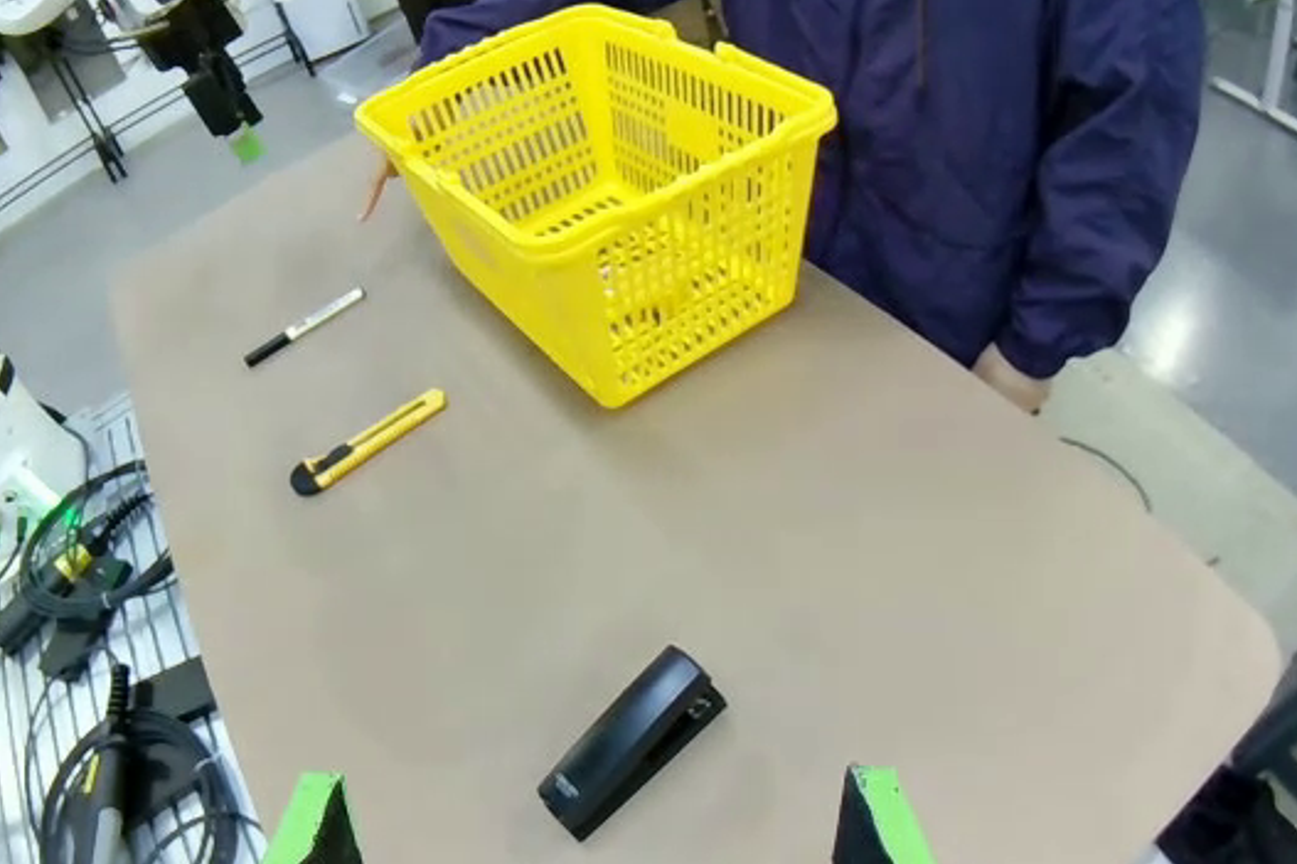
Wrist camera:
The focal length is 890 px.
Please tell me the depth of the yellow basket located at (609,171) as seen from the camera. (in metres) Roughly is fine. About 0.86 metres
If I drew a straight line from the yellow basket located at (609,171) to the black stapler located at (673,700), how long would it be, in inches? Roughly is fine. About 23 inches
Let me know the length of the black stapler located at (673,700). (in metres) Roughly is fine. About 0.11 metres
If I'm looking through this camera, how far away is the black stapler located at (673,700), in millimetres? About 473 millimetres
